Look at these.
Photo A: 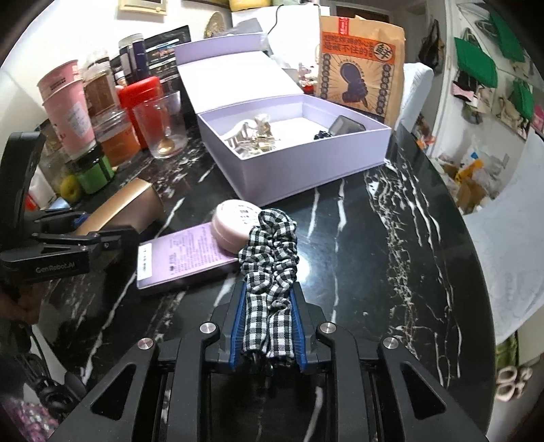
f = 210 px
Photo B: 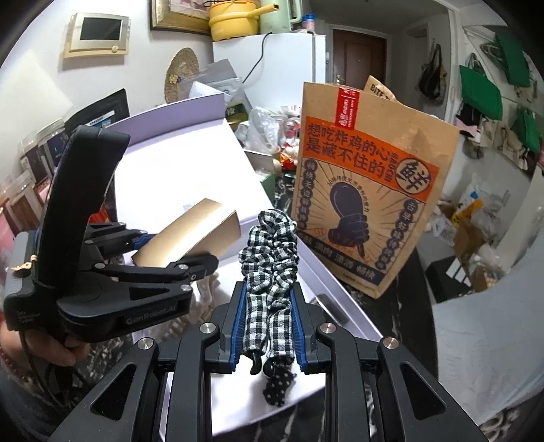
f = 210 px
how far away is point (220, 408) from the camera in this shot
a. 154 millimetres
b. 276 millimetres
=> a.
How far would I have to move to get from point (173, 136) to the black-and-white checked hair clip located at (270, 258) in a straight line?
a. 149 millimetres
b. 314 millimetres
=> b.
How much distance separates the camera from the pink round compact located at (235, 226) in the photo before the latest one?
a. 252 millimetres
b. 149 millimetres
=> b.
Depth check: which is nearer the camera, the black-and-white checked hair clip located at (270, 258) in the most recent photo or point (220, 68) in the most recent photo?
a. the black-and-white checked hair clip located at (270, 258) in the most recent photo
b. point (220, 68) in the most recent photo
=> a.
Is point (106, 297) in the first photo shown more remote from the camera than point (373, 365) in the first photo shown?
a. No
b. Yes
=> b.
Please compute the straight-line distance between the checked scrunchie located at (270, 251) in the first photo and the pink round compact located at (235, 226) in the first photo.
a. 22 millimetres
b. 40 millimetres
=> b.
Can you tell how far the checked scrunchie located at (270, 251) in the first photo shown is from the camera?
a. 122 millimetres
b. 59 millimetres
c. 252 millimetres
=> a.
